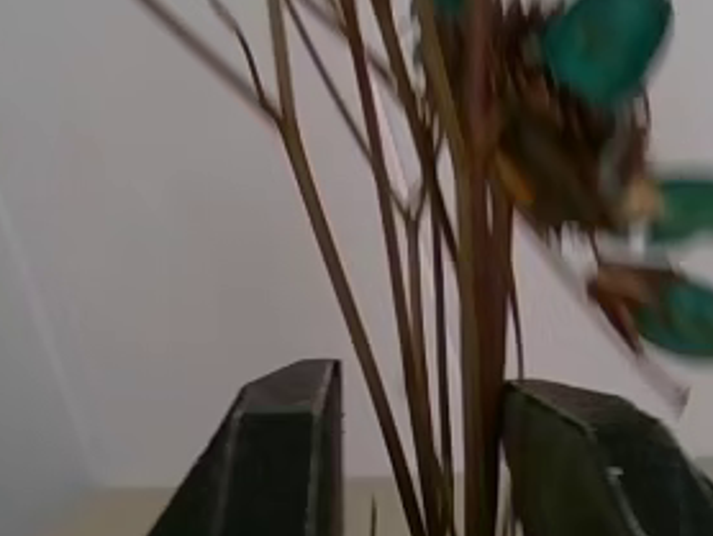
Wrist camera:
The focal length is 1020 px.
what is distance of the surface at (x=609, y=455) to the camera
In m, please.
Around 0.08 m

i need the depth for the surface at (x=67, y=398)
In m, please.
Around 0.93 m

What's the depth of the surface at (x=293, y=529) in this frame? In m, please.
Around 0.07 m

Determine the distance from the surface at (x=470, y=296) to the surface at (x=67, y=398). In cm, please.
Around 88 cm

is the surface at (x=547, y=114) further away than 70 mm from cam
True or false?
True

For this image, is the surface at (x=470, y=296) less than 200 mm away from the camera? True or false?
True

